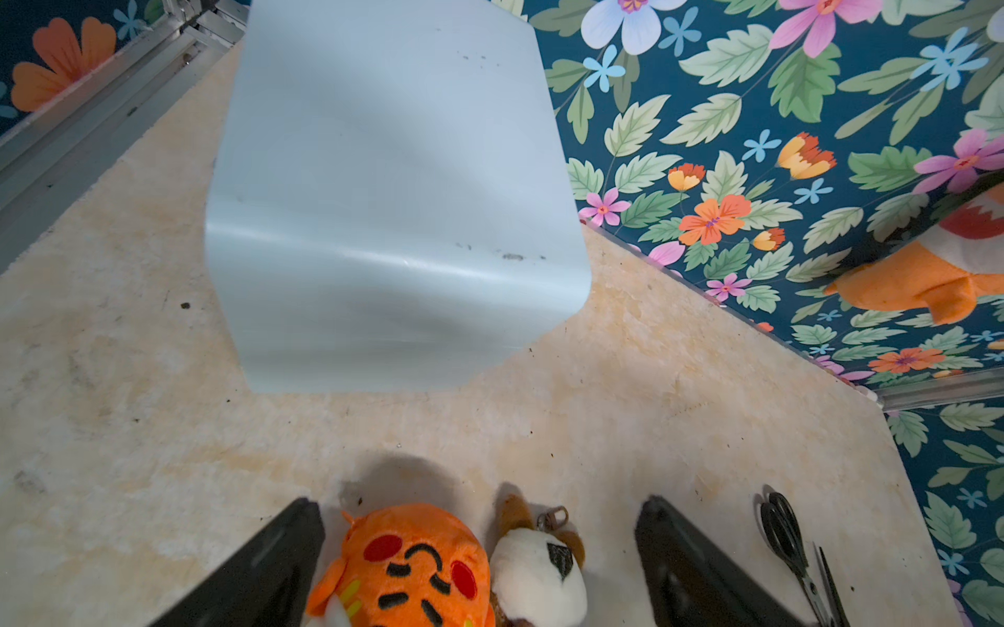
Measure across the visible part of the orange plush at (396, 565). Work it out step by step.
Real size: about 8.3 cm
Endpoints: (331, 565), (488, 565)
Size in pixels = 488 - 331 = 157 px
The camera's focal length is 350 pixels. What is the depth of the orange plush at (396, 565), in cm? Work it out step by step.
Depth = focal length * real size / size in pixels = 350 * 8.3 / 157 = 18.5 cm
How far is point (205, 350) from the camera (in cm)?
21.6
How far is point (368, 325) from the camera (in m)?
0.140
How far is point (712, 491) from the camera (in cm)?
37.2
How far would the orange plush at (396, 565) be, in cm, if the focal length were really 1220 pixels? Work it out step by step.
Depth = focal length * real size / size in pixels = 1220 * 8.3 / 157 = 64.5 cm
